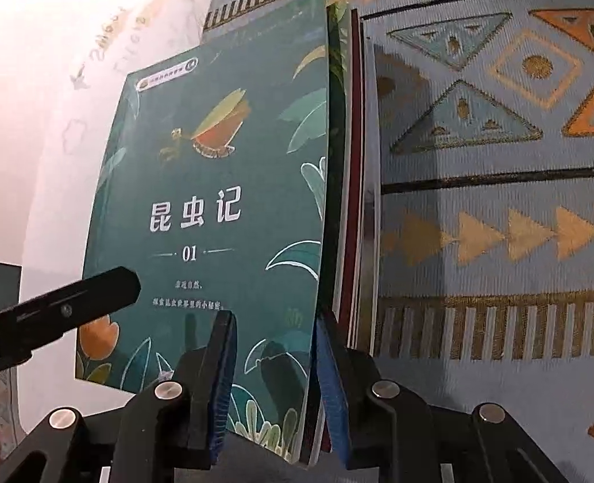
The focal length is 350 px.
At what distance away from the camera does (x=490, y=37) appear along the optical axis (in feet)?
0.54

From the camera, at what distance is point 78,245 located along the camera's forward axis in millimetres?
362

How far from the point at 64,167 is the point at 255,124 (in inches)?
16.68

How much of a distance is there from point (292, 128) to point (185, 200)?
6.9cm

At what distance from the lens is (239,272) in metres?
0.15

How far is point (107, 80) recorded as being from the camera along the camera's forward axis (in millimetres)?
421

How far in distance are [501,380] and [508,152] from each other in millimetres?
113

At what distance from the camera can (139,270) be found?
185 mm

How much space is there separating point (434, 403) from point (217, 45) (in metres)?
0.25

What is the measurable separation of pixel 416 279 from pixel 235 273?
0.298 feet

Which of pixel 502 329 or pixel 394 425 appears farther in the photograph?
pixel 502 329

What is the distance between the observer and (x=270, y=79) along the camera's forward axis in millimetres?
173

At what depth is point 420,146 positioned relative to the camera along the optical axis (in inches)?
7.13

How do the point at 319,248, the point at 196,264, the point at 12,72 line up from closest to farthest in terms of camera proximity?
the point at 319,248 < the point at 196,264 < the point at 12,72

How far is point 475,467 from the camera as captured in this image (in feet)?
0.19

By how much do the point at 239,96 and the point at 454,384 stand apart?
18.8cm

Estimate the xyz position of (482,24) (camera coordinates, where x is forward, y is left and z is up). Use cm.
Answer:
(16.9, -12.0, 13.3)

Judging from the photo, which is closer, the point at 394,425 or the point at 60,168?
the point at 394,425

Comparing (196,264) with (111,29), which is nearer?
(196,264)

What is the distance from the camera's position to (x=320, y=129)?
150mm

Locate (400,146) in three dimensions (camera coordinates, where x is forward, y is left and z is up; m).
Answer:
(0.187, -0.059, 0.052)

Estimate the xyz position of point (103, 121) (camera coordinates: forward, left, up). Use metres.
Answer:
(0.390, 0.249, 0.155)

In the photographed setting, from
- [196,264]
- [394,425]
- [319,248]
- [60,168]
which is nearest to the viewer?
[394,425]
